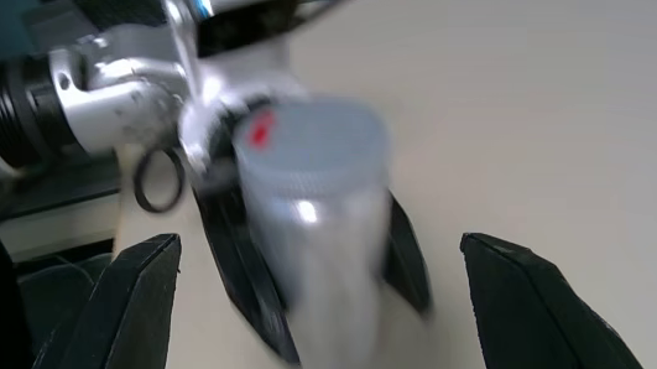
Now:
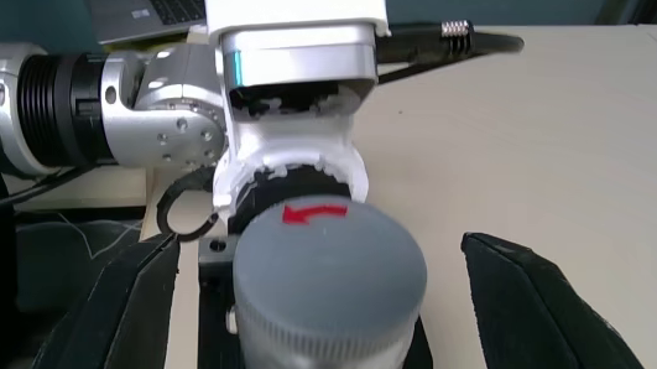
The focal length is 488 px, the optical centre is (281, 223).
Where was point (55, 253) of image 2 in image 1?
[60, 295]
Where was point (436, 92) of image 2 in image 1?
[384, 49]
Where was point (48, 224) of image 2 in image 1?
[48, 269]
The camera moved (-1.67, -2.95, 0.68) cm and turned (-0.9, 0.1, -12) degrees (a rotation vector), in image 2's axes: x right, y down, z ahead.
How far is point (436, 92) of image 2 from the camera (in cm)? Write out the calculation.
Match in image 1: (384, 49)
Lens distortion: small
Without the rotation = (384, 49) rotated by (0.9, -0.1, 12) degrees = (419, 66)
Disparity in y = 66 - 92 = -26 px
Pixels from centre = 66 - 223 = -157 px
Depth = (focal length * move down - pixels from centre * move ahead) / disparity = (488 * (-2.95) - (-157) * 0.68) / (-26) = (-1439.6 - (-106.76)) / (-26) = -1332.84 / (-26) = 51.3 cm
